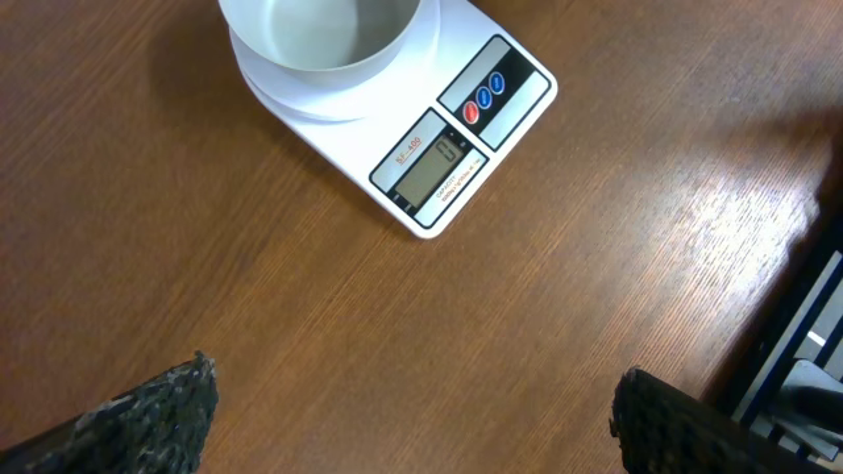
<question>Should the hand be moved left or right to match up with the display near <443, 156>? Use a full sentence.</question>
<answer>From the hand's current position, the display near <443, 156> is to the right.</answer>
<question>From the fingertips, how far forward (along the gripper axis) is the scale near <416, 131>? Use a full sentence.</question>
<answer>In the gripper's forward direction, the gap from the tips to the scale near <416, 131> measures 22.7 cm.</answer>
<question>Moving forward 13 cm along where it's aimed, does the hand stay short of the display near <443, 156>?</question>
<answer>yes</answer>
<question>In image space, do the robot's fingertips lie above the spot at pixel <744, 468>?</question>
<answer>Yes.</answer>
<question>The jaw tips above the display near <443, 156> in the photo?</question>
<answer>No.</answer>
